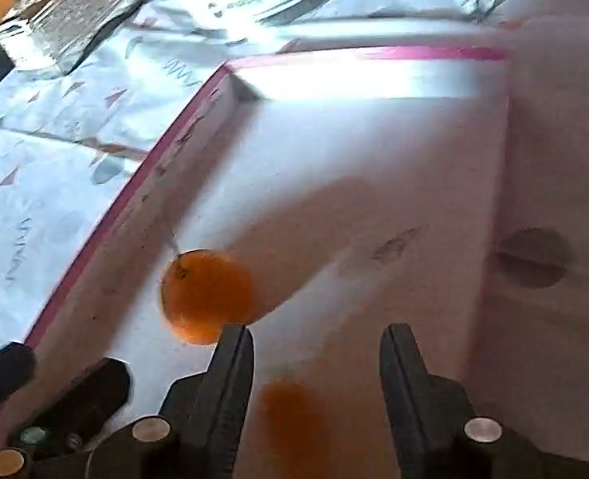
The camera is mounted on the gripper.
**How much distance separates the camera from pixel column 560, row 288? Tell me briefly.**
0.176 metres or so.

**Going by depth from the camera, is pixel column 388, row 182 the nearer one relative to pixel column 559, row 467?**
no

**Between pixel column 566, row 26 and pixel column 143, row 348, which is at greater depth? Answer in a sentence.**
That would be pixel column 566, row 26.

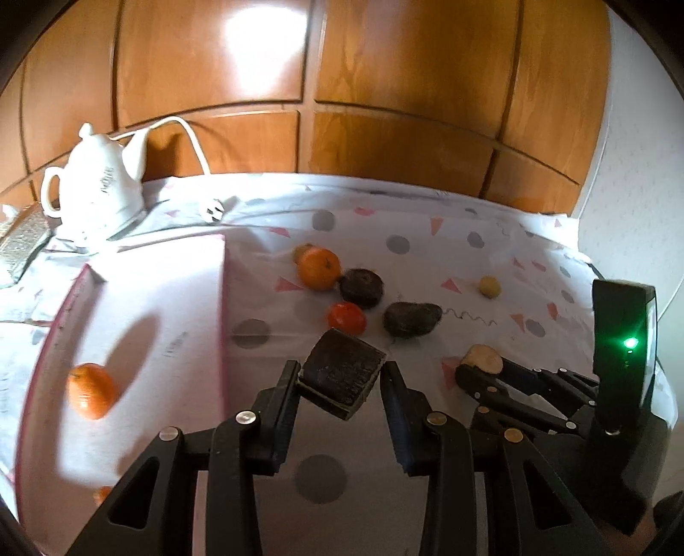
**How much distance separates the camera from pixel column 551, row 243? Tell me briefly.**
0.395 metres or so.

**Going by depth from the camera, is pixel column 385, row 467 the nearer one relative to pixel column 488, row 113?**
yes

**Between pixel column 181, row 375 and pixel column 263, row 448, which is at greater depth? Answer in a sentence.**
That would be pixel column 181, row 375.

